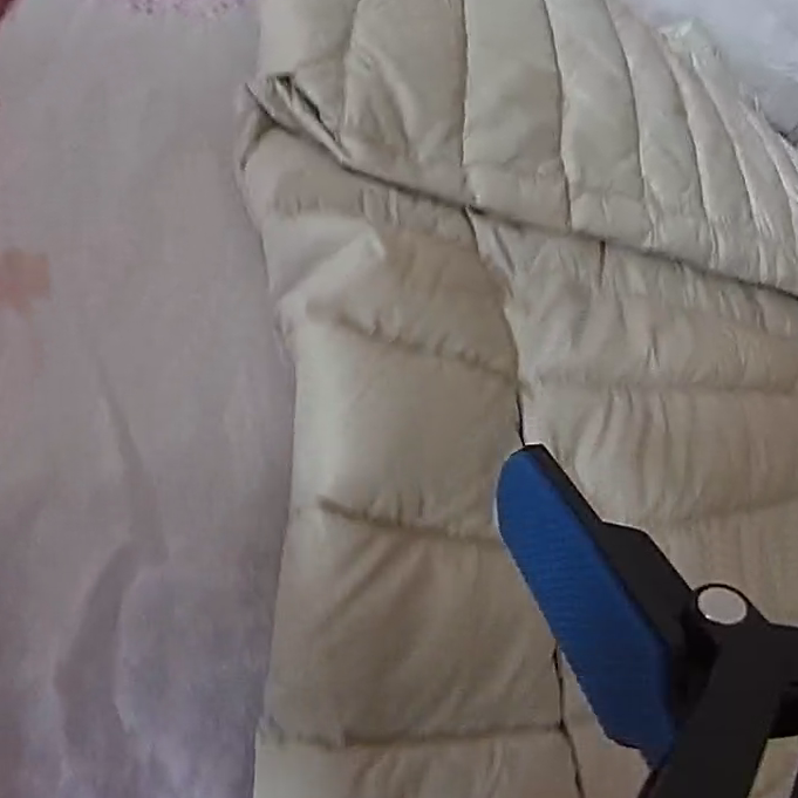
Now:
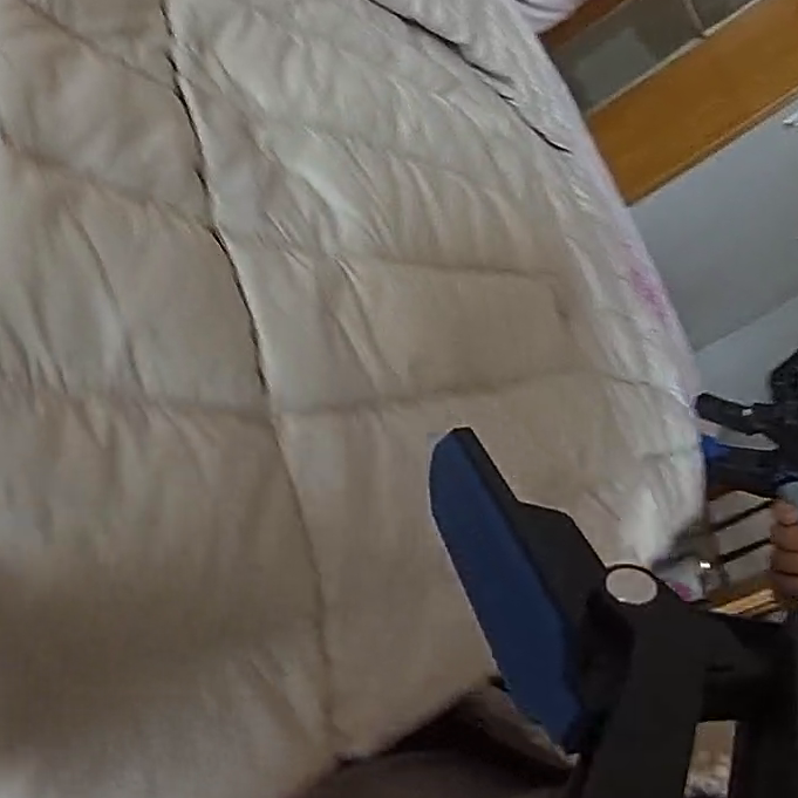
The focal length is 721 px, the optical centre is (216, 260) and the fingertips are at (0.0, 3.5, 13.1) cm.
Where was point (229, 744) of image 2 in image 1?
out of view
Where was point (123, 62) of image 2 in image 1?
[477, 540]
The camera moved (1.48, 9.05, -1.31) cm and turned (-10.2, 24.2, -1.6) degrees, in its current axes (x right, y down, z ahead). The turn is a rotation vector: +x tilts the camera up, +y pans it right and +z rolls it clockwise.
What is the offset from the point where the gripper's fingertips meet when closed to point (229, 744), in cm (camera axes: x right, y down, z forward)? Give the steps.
In image 1: out of view, so can't triangulate
Depth ~ 11.6 cm
Right of the camera ~ 0.3 cm
Down from the camera ~ 9.3 cm
Offset = (right, down, depth) - fingertips = (0.3, 9.3, 11.6) - (0.0, 3.5, 13.1) = (0.3, 5.8, -1.5) cm
Would the fingertips close on that exact spot? no
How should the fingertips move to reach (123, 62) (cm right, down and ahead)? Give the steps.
In image 1: (477, 540)
Lens distortion: too large to triangulate
Depth ~ 18.3 cm
Right of the camera ~ -2.4 cm
Down from the camera ~ -5.2 cm
Offset = (right, down, depth) - fingertips = (-2.4, -5.2, 18.3) - (0.0, 3.5, 13.1) = (-2.4, -8.7, 5.2) cm
Would the fingertips close on that exact spot? no
